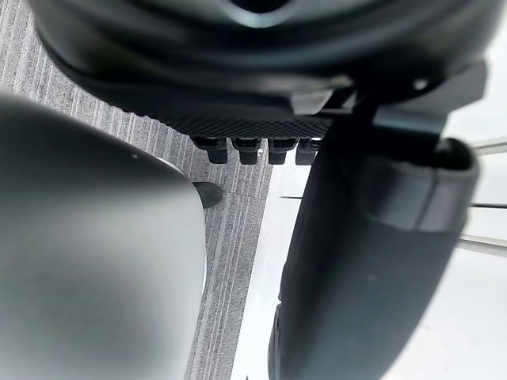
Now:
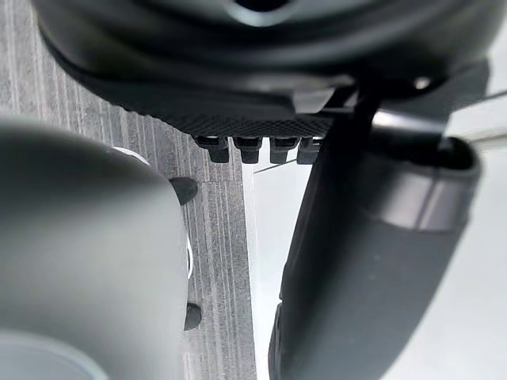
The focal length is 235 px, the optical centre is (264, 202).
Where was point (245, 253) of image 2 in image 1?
[249, 272]
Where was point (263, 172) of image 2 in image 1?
[288, 199]
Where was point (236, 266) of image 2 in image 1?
[237, 282]
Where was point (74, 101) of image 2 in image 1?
hidden
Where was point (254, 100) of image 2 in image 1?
on the gripper
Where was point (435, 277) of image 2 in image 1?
on the gripper
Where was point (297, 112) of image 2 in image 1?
on the gripper
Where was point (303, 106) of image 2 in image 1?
on the gripper
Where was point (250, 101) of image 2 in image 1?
on the gripper
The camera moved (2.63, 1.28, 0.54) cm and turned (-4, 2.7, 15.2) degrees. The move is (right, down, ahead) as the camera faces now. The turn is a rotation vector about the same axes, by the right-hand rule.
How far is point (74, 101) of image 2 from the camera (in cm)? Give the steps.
In image 1: hidden, so can't triangulate
Depth by eye ≈ 53.2 cm
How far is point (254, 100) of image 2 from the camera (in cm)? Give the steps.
In image 1: it moves with the camera, so can't triangulate
Depth by eye ≈ 5.0 cm
